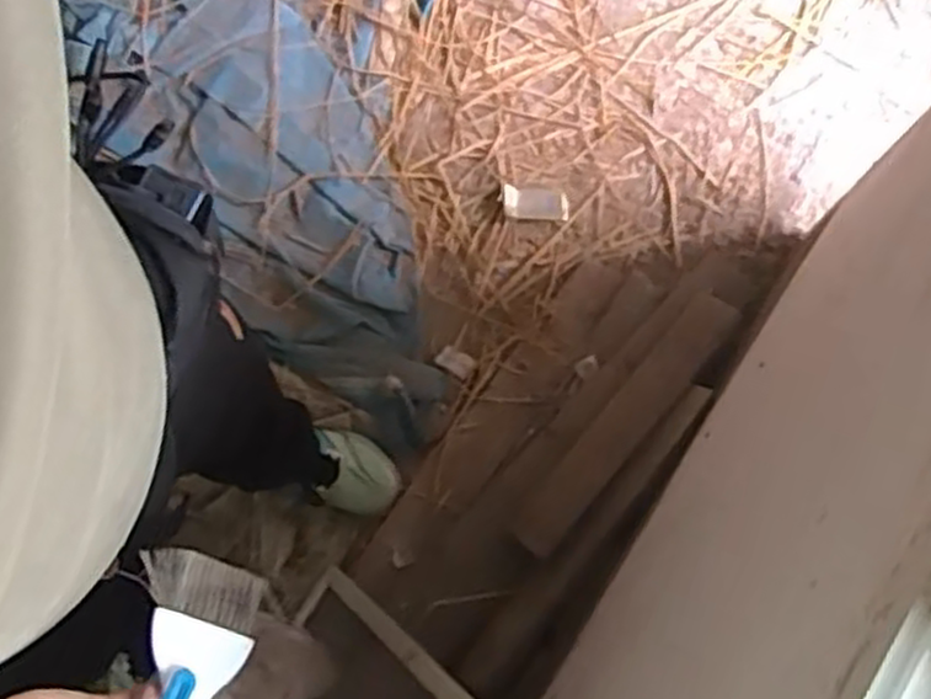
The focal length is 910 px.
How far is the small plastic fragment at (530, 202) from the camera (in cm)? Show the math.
Endpoints: (499, 200), (569, 208)
True size: about 11.8 cm
Size in pixels = sqrt((569 - 499)^2 + (208 - 200)^2) = 70 px
Depth = focal length * true size / size in pixels = 910 * 11.8 / 70 = 153.4 cm
